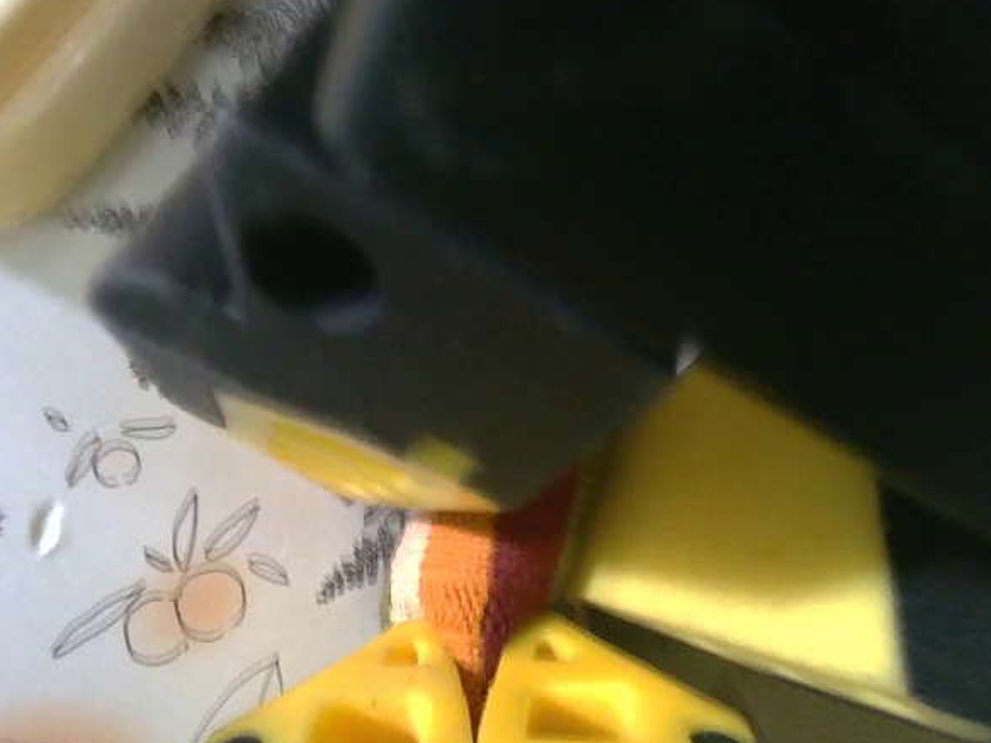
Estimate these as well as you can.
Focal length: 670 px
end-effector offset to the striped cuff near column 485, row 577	right by 1 mm, up by 15 mm and back by 3 mm
